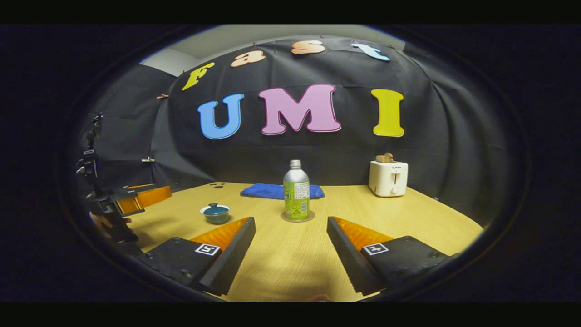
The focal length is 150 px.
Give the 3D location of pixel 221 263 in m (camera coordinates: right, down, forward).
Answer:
(-0.038, 0.056, 0.066)

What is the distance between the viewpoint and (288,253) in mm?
234

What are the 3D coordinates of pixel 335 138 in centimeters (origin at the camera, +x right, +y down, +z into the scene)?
(21.1, -19.8, 61.4)

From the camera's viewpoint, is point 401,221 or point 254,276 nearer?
point 254,276

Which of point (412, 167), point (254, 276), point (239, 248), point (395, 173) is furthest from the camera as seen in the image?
point (412, 167)

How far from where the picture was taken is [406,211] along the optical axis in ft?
1.05

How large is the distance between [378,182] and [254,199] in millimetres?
466

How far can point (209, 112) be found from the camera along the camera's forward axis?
0.70 metres

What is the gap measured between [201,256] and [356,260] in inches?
3.61

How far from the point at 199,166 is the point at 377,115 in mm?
1041

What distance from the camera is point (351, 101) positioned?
1.762 ft

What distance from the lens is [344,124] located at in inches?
22.89

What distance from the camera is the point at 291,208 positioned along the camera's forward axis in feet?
1.15

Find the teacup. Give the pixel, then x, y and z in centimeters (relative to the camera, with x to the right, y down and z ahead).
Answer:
(215, 213), at (-17.6, 9.8, 32.7)

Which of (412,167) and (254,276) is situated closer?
(254,276)

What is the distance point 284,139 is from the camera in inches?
26.30

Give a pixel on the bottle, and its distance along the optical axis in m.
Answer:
(297,191), 0.339 m

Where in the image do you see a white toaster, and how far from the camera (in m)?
[388,177], 0.433 m

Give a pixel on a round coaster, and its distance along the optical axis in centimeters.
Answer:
(297, 220), 35.7 centimeters

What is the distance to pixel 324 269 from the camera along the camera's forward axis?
0.595ft

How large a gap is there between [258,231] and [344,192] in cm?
40.2
